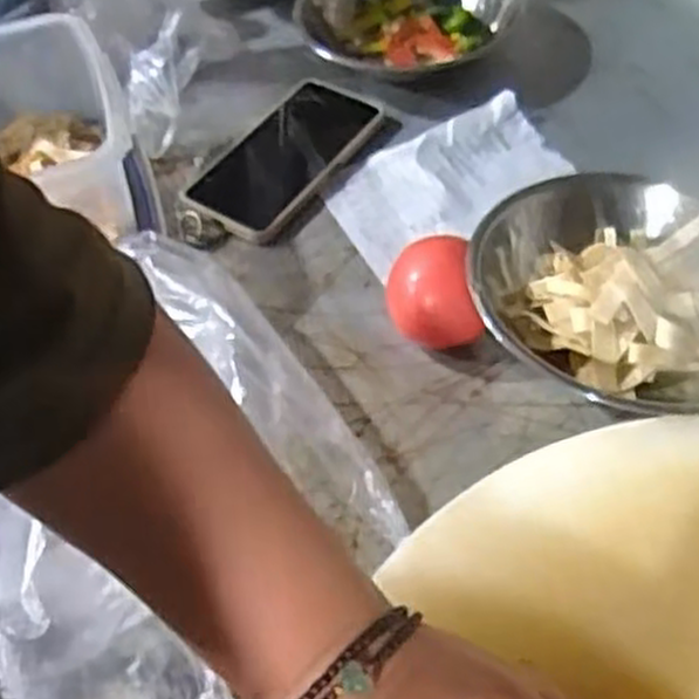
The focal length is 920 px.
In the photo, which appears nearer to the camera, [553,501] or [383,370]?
[553,501]

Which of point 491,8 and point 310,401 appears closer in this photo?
point 310,401

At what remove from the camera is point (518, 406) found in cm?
53.9

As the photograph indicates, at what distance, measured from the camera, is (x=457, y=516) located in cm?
44.4

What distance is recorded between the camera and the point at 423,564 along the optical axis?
43.1 cm

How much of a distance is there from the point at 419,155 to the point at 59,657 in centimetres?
41.8

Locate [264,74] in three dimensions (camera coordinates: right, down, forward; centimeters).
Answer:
(-7.7, -24.8, 81.1)

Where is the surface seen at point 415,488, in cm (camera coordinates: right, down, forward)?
(3.6, 7.5, 51.6)

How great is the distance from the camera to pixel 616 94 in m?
0.71

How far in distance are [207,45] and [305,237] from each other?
0.747 feet

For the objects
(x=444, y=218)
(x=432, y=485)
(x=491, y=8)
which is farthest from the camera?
(x=491, y=8)

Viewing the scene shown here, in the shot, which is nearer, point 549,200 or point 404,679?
point 404,679

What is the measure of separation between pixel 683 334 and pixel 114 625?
344mm

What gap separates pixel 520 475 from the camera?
1.501 ft

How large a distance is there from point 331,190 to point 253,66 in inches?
8.40

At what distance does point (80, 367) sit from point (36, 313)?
0.074ft

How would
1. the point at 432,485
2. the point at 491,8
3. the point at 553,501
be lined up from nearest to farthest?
the point at 553,501 → the point at 432,485 → the point at 491,8

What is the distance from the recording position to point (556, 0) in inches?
32.26

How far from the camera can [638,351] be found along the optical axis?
1.717 ft

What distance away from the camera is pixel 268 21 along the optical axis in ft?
2.77

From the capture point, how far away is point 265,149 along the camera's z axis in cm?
132.1

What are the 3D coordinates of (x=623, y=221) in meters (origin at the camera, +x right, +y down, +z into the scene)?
(0.178, -0.083, 0.588)

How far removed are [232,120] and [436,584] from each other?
0.46m
